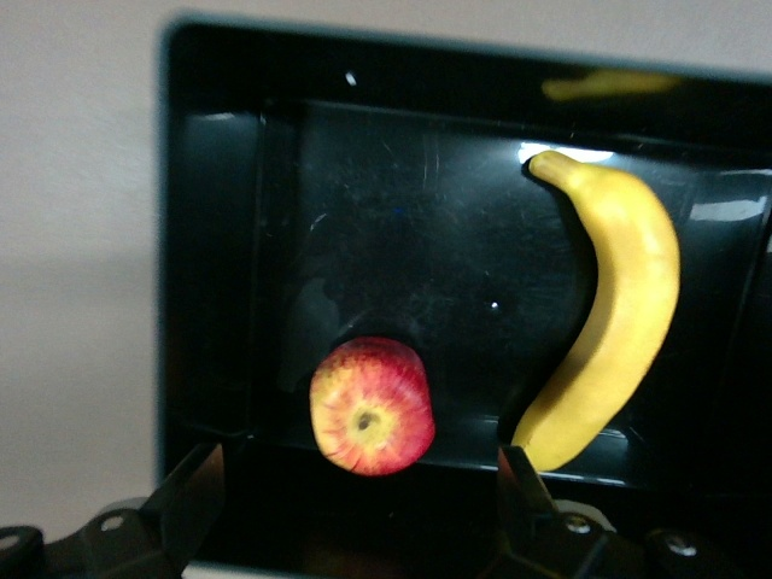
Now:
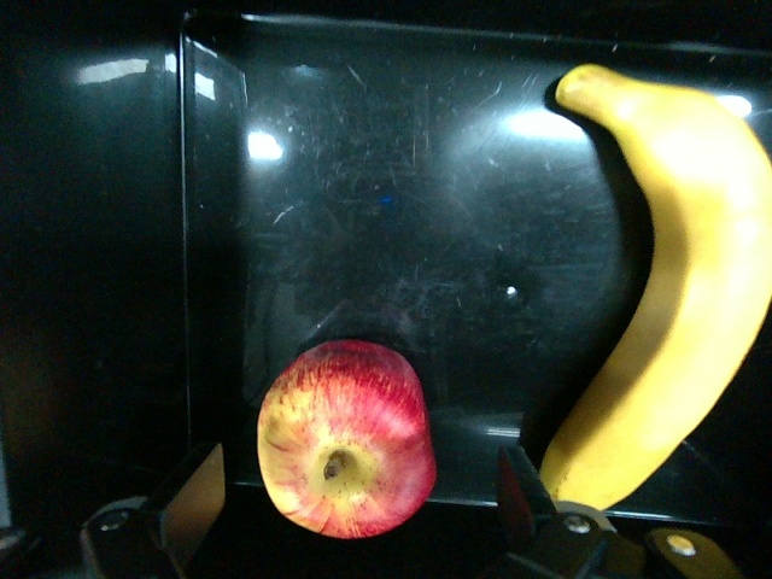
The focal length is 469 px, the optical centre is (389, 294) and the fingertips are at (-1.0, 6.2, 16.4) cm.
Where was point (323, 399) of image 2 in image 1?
[360, 375]
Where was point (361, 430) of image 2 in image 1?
[385, 396]
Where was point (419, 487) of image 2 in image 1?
[422, 438]
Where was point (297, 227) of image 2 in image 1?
[337, 252]
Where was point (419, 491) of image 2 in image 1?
[422, 441]
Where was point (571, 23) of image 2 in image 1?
[541, 117]
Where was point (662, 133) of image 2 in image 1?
[601, 199]
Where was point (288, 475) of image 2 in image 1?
[333, 426]
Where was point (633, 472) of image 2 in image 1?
[577, 439]
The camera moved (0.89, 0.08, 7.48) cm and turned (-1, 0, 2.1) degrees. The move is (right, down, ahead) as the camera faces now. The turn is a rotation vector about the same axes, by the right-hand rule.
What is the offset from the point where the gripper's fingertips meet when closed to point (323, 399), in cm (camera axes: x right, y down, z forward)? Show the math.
Match in image 1: (360, 375)
Lens distortion: small
With the camera's turn undone = (360, 375) rotated by (1, 0, -2.1) degrees = (363, 368)
Shift in x = 363 - 323 = 40 px
Pixels from centre = 363 - 389 = -26 px
Depth = (focal length * move right - pixels from centre * move ahead) / shift = (469 * 0.89 - (-26) * 7.48) / 40 = (417.41 - (-194.48)) / 40 = 611.89 / 40 = 15.3 cm
Right of the camera = (x - centre x) * depth / focal length = (323 - 389) * 15.3 / 469 = -2.2 cm
Down from the camera = (y - centre y) * depth / focal length = (399 - 294) * 15.3 / 469 = 3.4 cm
Offset = (right, down, depth) - fingertips = (-2.2, 3.4, 15.3) - (-1.0, 6.2, 16.4) = (-1.2, -2.8, -1.1) cm
If I closed now, would that point be between the fingertips? no
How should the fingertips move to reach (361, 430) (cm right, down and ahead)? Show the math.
Match in image 1: (385, 396)
Lens distortion: small
With the camera's turn undone = (385, 396) rotated by (1, 0, -2.1) degrees = (389, 388)
Shift in y = 388 - 430 = -42 px
Pixels from centre = 388 - 294 = 94 px
Depth = (focal length * move down - pixels from centre * move ahead) / shift = (469 * 0.08 - 94 * 7.48) / (-42) = (37.52 - 703.12) / (-42) = -665.6 / (-42) = 15.8 cm
Right of the camera = (x - centre x) * depth / focal length = (361 - 389) * 15.8 / 469 = -0.9 cm
Down from the camera = (y - centre y) * depth / focal length = (430 - 294) * 15.8 / 469 = 4.6 cm
Offset = (right, down, depth) - fingertips = (-0.9, 4.6, 15.8) - (-1.0, 6.2, 16.4) = (0.1, -1.6, -0.6) cm
If I closed now, would that point be between the fingertips? maybe
